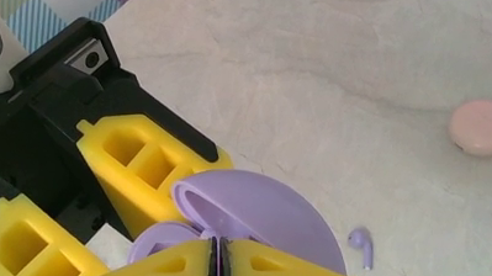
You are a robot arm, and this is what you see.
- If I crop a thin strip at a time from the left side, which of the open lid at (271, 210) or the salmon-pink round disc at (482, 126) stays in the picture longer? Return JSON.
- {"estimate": "the salmon-pink round disc"}
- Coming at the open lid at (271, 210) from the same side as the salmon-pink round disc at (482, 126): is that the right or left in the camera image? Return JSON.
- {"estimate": "right"}
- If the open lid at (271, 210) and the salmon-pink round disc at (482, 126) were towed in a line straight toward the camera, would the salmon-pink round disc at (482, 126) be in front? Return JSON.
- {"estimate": "no"}
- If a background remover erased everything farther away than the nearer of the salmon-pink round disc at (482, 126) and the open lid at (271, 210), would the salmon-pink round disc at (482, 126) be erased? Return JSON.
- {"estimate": "yes"}
